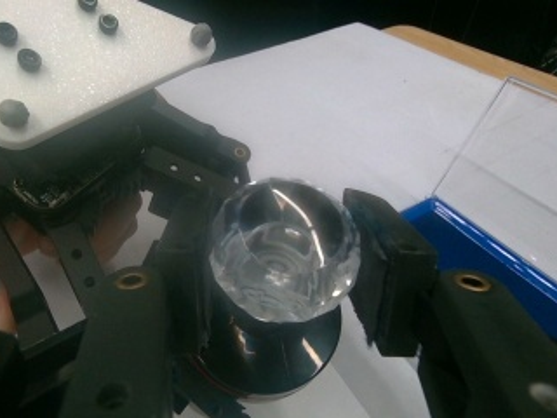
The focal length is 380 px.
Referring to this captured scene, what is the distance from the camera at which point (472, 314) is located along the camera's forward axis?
0.064 metres

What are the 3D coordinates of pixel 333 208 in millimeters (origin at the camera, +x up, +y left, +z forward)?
(0, -13, 90)

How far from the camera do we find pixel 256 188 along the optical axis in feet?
0.291

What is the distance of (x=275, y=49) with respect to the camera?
1.591 ft

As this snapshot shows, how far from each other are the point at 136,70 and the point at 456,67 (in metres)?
0.447

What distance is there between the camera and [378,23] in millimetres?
1389

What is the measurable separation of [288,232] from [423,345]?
0.036 meters

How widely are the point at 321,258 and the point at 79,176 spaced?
0.286 ft

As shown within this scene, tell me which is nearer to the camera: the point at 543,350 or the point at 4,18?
the point at 543,350

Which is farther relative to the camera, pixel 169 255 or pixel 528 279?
pixel 528 279

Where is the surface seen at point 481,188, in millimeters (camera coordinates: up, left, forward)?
(15, -151, 294)

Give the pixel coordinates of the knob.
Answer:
[284,248]

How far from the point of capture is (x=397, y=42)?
1.640ft

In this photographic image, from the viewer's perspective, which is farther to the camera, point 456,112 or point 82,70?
point 456,112

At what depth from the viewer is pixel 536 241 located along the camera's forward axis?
25.8 centimetres

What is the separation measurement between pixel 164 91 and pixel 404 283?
388 mm

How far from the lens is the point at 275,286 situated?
0.081 m

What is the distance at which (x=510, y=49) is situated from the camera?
4.395 feet
